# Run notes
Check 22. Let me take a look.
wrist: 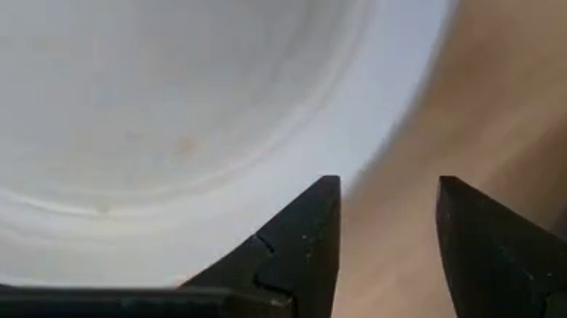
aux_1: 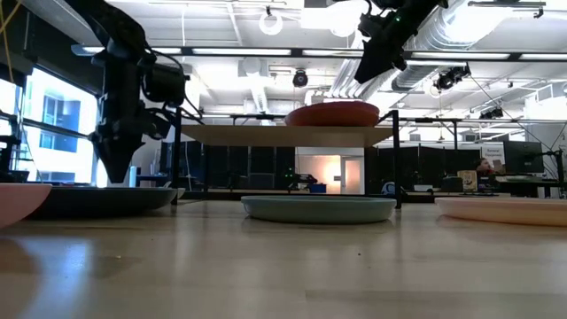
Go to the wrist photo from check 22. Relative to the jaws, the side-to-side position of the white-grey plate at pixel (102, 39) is 8.2 centimeters left.
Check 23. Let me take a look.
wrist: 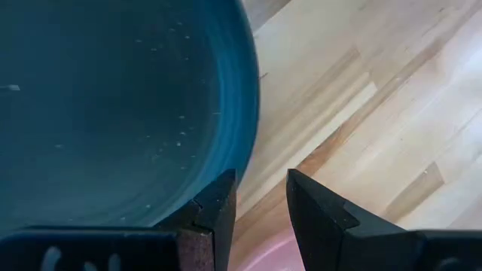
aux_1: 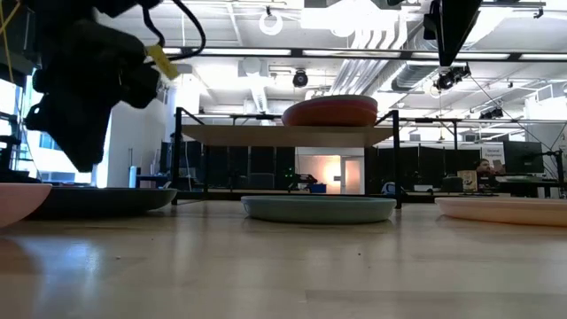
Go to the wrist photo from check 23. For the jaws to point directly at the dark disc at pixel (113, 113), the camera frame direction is up.
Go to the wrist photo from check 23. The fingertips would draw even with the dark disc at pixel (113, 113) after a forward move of 3.0 centimeters.
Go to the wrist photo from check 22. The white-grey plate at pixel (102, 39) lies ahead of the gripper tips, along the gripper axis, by 3.8 centimeters.
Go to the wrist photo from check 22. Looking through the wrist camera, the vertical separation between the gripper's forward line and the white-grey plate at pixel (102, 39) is 3.0 centimeters up.
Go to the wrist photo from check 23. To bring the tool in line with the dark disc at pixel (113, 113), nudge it left.
